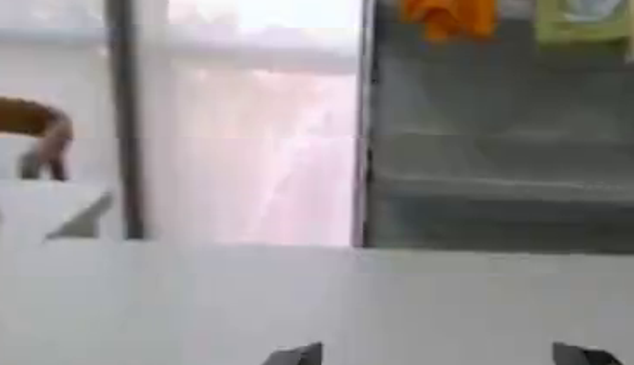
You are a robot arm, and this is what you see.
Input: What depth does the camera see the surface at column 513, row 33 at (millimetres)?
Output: Around 1424 millimetres.
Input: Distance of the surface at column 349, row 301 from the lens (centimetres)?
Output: Around 51.1 centimetres.
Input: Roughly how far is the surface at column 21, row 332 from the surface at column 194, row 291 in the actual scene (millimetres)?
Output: Around 133 millimetres.
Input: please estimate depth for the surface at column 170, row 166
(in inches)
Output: Around 72.2 inches.
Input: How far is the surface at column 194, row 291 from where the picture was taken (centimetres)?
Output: Around 53.0 centimetres.
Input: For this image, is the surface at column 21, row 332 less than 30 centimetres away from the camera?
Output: No.
